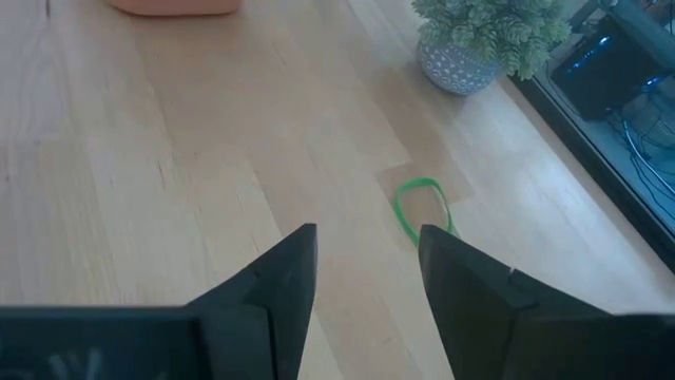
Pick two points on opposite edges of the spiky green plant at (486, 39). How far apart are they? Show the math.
Physical size ≈ 13.1 cm
Opposite edges: (422, 39), (564, 39)
Apparent size = 564 − 422 = 142 px
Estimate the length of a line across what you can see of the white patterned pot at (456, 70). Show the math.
Physical size ≈ 8.0 cm
Opposite edges: (418, 57), (491, 81)
Apparent size = √((491 − 418)² + (81 − 57)²) = 77 px
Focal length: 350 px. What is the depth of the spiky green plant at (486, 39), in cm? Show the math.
Depth = focal length × physical size / apparent size = 350 × 13.1 / 142 = 32.3 cm
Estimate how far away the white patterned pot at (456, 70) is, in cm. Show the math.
Depth = focal length × physical size / apparent size = 350 × 8.0 / 77 = 36.4 cm
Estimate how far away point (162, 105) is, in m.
0.245
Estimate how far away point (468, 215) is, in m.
0.299
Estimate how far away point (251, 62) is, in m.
0.300
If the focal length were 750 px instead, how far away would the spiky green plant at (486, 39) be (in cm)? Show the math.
Depth = focal length × physical size / apparent size = 750 × 13.1 / 142 = 69.2 cm
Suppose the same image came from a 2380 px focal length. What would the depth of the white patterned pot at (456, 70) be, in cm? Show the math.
Depth = focal length × physical size / apparent size = 2380 × 8.0 / 77 = 247.3 cm
